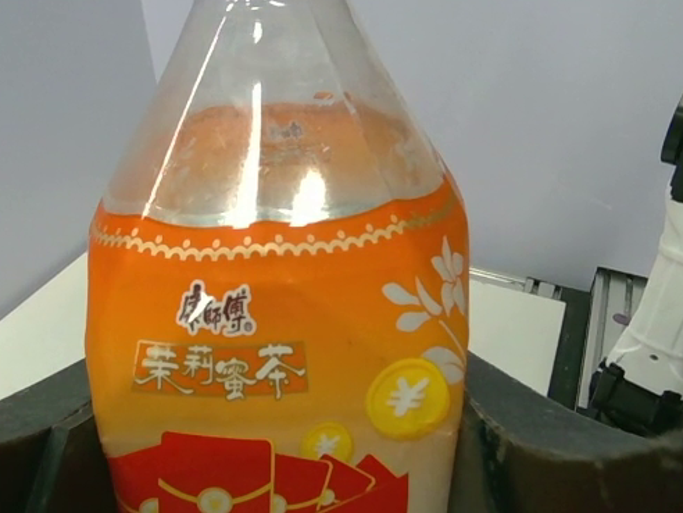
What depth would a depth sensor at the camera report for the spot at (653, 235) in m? About 0.809 meters
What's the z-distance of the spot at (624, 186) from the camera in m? About 0.784 meters
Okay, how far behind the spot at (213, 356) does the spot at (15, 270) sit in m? About 0.750 meters
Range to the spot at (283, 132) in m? About 0.084 meters
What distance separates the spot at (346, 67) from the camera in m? About 0.090 meters
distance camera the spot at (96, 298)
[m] About 0.084 meters
